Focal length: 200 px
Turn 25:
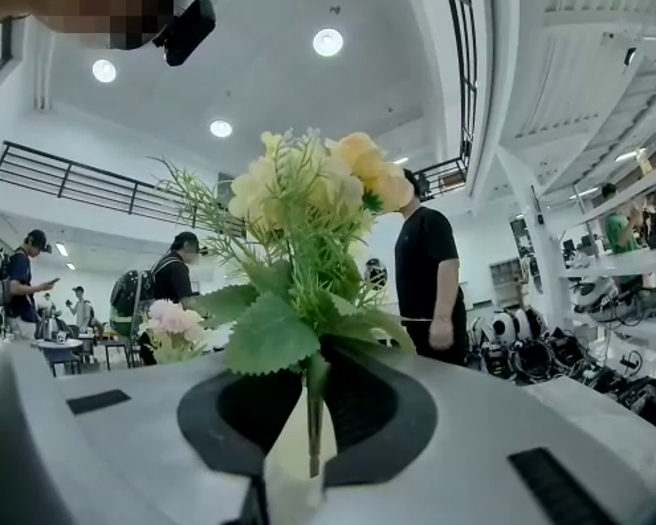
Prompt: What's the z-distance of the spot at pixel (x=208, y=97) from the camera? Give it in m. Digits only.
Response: 3.39

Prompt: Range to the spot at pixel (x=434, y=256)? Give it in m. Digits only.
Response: 0.90

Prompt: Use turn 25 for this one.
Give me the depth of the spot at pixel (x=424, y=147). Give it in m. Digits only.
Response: 6.65

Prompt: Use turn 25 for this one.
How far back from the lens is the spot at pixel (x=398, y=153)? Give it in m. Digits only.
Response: 6.84

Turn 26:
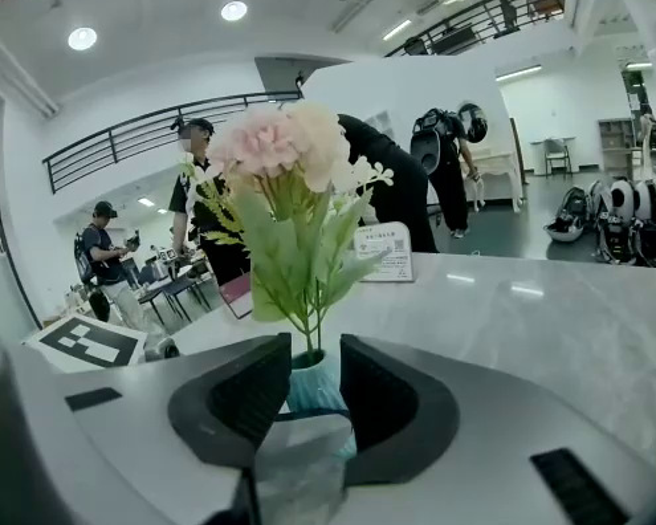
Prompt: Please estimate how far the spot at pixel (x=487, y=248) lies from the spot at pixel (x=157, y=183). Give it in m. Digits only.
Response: 5.63

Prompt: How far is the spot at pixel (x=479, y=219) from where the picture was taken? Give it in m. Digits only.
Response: 2.26

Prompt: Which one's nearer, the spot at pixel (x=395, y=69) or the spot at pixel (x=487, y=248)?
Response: spot at pixel (x=487, y=248)

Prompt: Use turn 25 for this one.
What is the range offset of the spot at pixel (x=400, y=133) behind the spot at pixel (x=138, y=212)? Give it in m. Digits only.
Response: 2.80

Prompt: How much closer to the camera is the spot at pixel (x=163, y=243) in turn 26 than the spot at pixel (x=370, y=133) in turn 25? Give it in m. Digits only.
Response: 1.99

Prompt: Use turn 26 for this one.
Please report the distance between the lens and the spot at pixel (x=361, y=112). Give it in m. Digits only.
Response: 3.11

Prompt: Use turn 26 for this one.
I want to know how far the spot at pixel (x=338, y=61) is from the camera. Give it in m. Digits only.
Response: 4.61

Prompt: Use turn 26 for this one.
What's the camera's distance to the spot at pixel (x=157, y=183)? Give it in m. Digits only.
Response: 3.20

